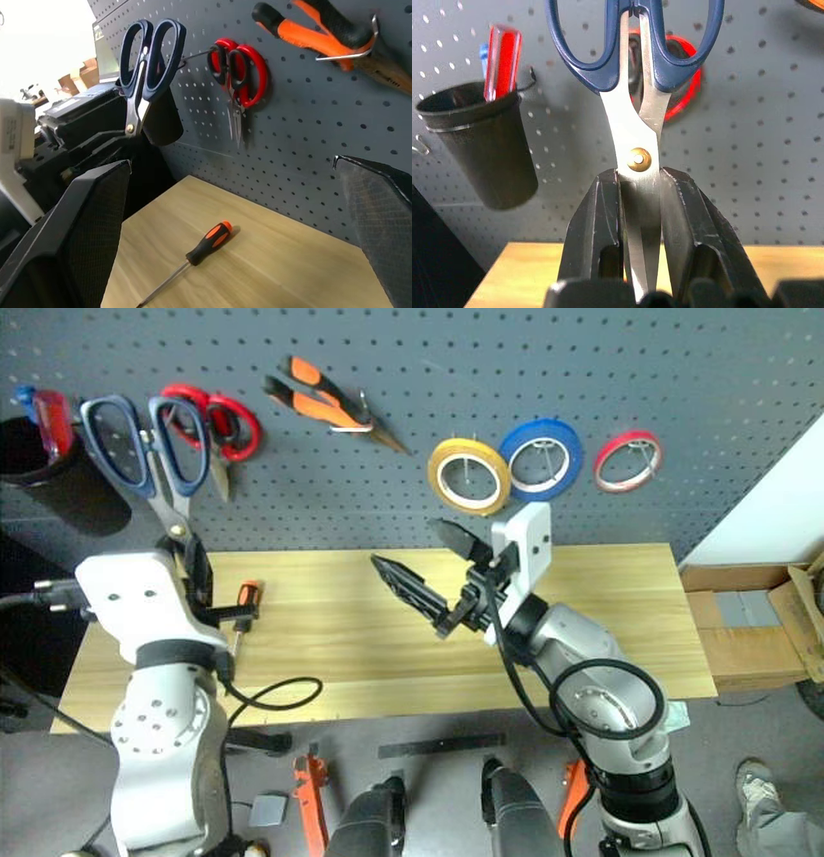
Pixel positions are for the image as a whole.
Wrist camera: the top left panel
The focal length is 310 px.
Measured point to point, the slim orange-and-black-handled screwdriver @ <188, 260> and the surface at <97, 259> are 0.420 m apart.
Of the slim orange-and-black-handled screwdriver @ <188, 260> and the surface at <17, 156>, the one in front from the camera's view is the surface at <17, 156>.
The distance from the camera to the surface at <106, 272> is 0.081 m.
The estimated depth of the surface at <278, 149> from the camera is 0.404 m.
